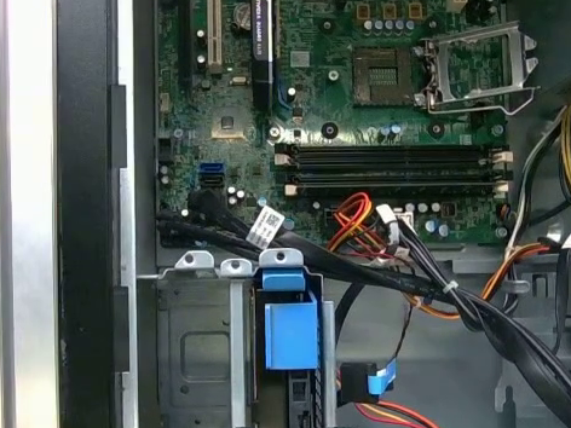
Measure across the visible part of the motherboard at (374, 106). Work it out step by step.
Real size ≈ 22.5 cm
Opposite edges: (159, 106), (491, 106)
Apparent size = 491 − 159 = 332 px
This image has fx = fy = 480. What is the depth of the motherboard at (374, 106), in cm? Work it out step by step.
Distance = focal length × real size ÷ apparent size = 480 × 22.5 ÷ 332 = 32.5 cm
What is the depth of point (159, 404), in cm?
33.4
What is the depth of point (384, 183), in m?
0.324
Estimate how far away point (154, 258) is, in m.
0.321
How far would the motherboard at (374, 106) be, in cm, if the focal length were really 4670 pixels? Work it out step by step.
Distance = focal length × real size ÷ apparent size = 4670 × 22.5 ÷ 332 = 316.5 cm
